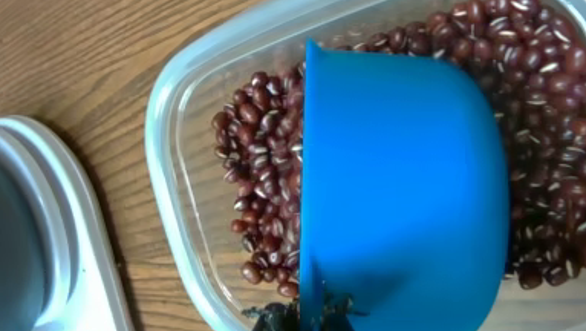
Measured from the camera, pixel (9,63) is 370 mm away.
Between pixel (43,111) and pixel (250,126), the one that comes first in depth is pixel (250,126).
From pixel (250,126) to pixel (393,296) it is 99 mm.
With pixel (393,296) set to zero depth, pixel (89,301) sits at 223 mm.
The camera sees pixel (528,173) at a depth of 143 mm.
